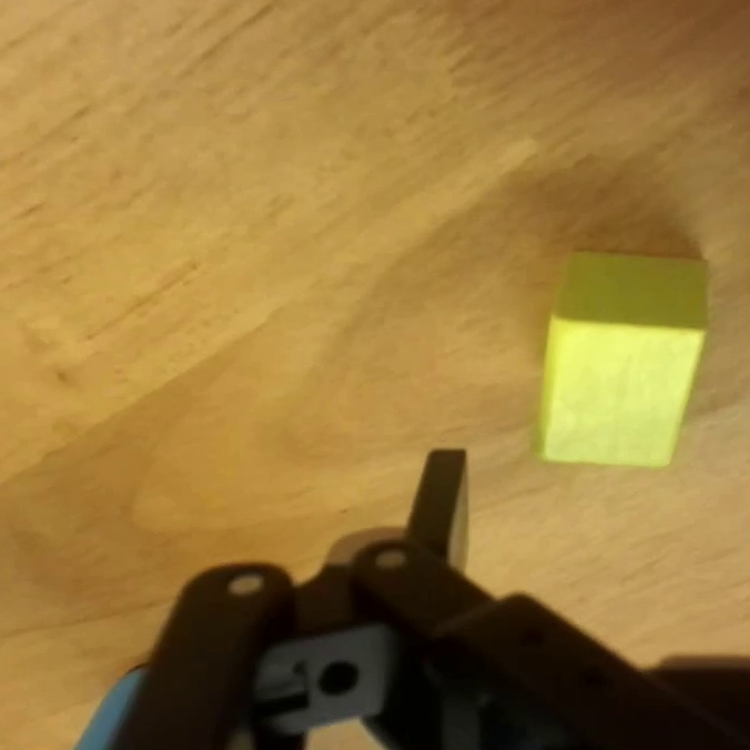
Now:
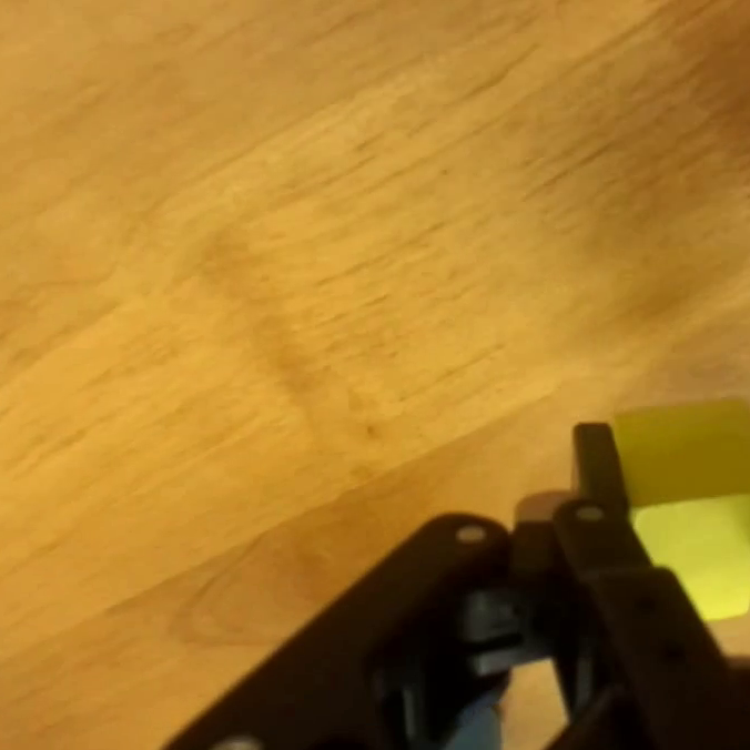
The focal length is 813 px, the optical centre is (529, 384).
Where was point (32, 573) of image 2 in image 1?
out of view
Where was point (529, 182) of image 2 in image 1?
[184, 53]
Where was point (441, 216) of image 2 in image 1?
[84, 100]
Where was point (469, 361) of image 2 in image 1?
[161, 285]
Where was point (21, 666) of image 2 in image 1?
out of view
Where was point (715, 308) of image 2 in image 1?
[437, 212]
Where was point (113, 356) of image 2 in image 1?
out of view
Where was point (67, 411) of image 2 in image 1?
out of view
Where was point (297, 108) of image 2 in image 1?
out of view
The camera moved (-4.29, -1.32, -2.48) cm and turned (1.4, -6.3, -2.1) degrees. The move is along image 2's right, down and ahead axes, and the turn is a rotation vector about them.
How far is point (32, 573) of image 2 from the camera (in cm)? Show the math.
In image 1: out of view, so can't triangulate
Depth by eye ≈ 27.1 cm
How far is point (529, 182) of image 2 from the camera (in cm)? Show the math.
In image 1: (184, 53)
Lens distortion: small
With the camera's turn undone = (184, 53) rotated by (-1.4, 6.3, 2.1) degrees = (299, 78)
Shift in x = 299 - 529 = -230 px
Pixels from centre = 299 - 529 = -230 px
Depth = (focal length · move right - pixels from centre · move ahead) / shift = (813 · (-4.29) - (-230) · (-2.48)) / (-230) = (-3487.77 - 570.4) / (-230) = -4058.17 / (-230) = 17.6 cm
